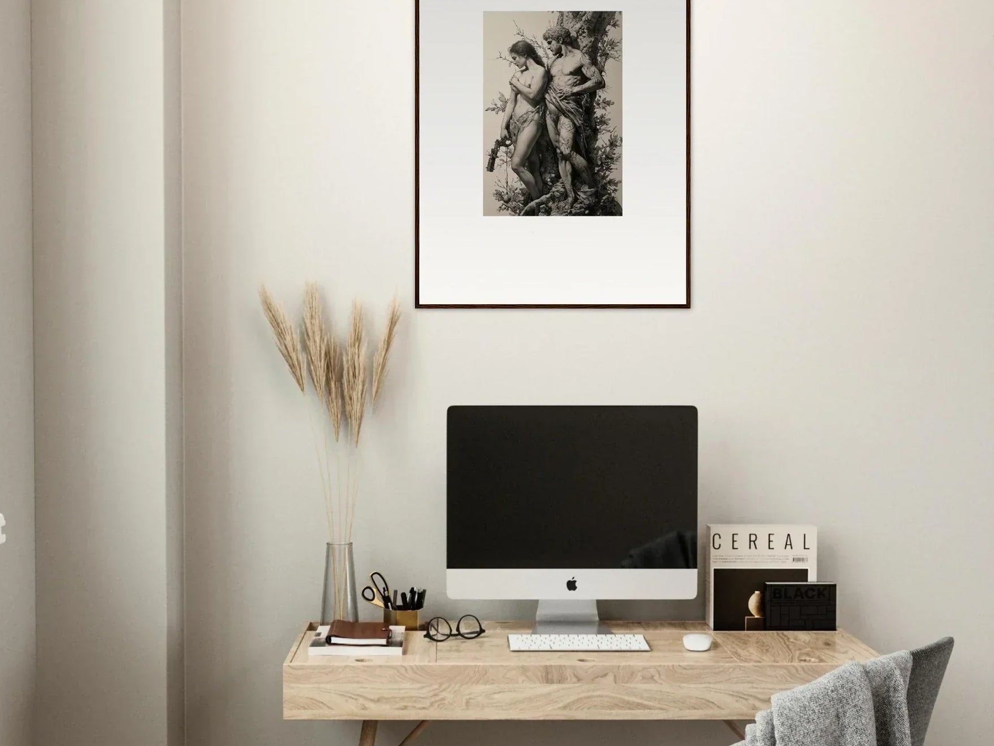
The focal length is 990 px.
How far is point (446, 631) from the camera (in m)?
2.207
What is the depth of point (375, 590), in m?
2.246
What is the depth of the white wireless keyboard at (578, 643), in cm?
204.7
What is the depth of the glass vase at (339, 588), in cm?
218.4
